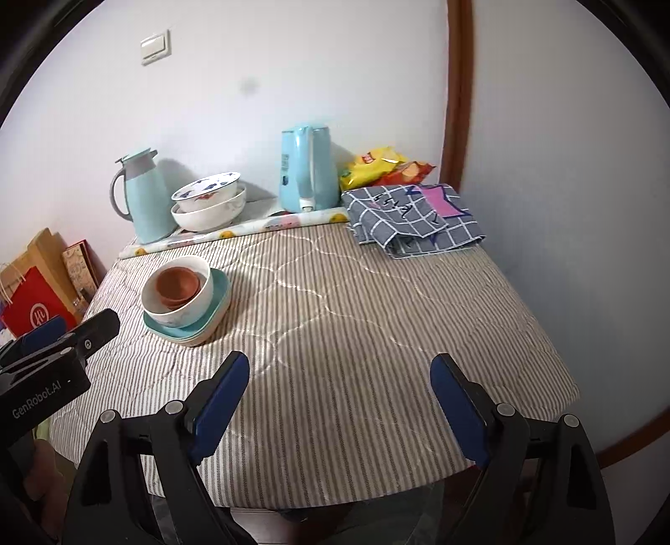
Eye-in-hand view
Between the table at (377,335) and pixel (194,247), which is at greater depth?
pixel (194,247)
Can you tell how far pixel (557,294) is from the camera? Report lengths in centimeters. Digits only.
40.0
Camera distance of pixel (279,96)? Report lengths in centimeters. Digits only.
50.3
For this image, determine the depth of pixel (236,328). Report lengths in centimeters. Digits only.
35.4
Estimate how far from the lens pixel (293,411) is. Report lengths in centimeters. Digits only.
26.7
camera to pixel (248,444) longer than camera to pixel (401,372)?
No
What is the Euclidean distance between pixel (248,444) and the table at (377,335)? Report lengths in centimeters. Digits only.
21.7
